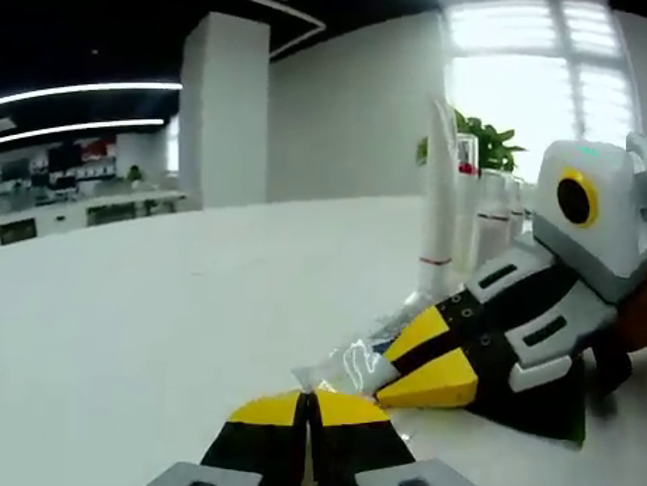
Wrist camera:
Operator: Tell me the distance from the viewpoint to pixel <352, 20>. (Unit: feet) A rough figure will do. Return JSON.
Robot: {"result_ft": 9}
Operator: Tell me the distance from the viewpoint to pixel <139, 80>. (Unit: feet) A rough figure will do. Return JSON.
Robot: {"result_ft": 11}
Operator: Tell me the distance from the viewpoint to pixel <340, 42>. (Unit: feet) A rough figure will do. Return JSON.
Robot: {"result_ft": 9}
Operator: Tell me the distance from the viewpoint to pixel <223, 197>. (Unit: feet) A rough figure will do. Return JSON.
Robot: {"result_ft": 9}
